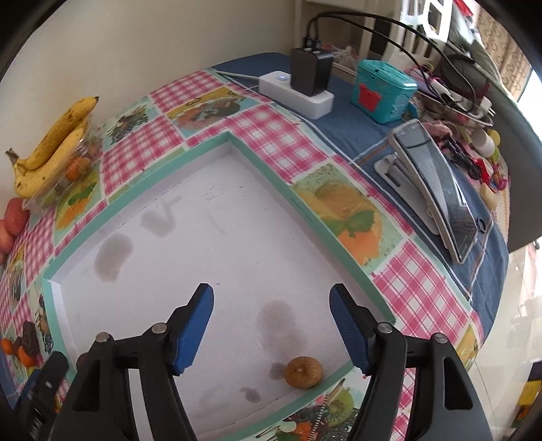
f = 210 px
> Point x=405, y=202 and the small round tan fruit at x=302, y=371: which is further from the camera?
point x=405, y=202
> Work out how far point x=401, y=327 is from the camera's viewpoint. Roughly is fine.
144 mm
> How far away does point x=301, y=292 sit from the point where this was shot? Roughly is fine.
160 mm
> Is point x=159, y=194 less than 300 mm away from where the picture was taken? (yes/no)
yes
